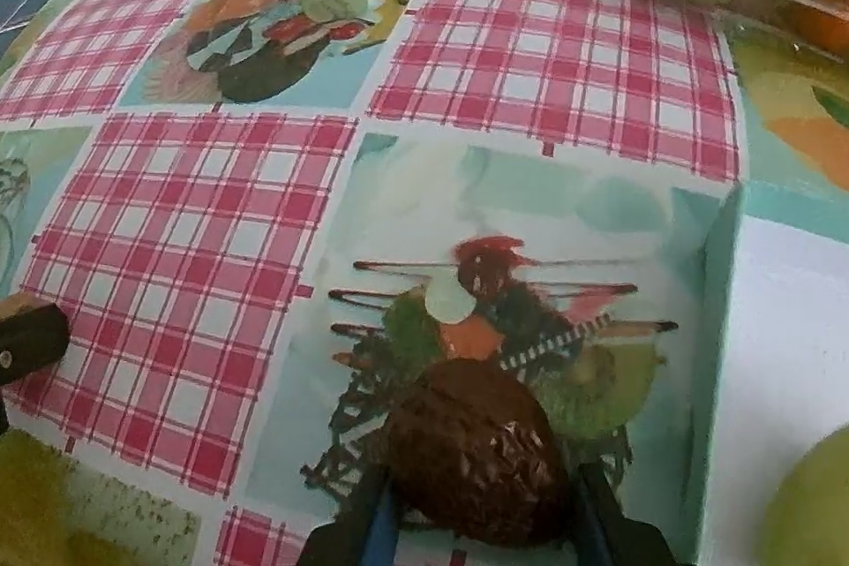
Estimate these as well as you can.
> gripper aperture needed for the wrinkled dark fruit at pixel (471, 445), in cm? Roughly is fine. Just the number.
3
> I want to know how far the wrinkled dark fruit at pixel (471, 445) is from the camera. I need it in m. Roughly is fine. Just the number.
0.10
